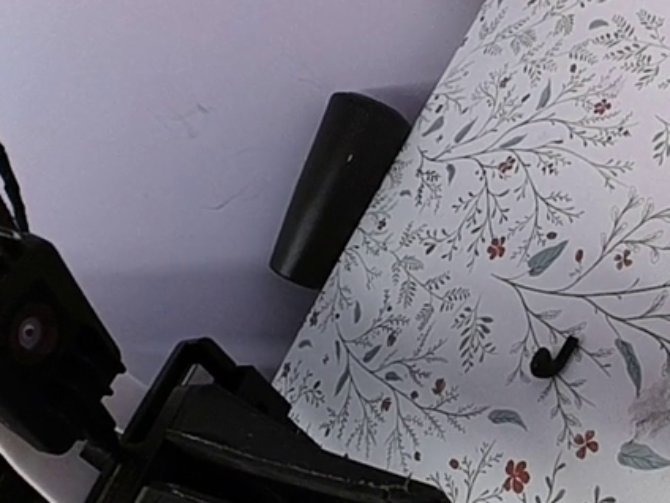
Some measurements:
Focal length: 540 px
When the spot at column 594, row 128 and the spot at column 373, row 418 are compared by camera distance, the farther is the spot at column 373, row 418.
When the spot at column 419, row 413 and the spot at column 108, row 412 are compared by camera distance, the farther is the spot at column 419, row 413.
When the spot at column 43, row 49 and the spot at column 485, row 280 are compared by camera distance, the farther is the spot at column 43, row 49.
